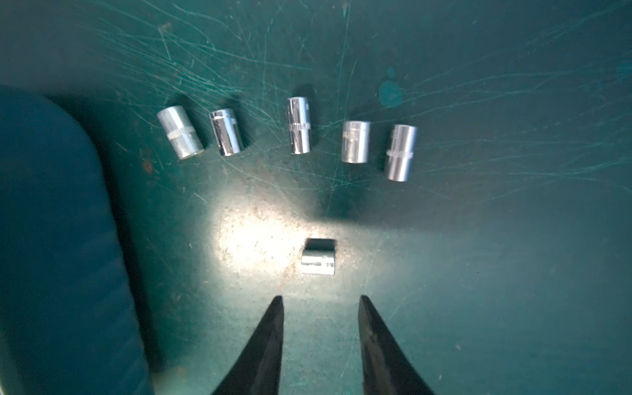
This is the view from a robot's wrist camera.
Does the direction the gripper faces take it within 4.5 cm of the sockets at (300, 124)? no
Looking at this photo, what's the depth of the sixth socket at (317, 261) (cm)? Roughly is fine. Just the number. 12
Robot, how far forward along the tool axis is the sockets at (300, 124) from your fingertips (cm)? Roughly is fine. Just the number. 5
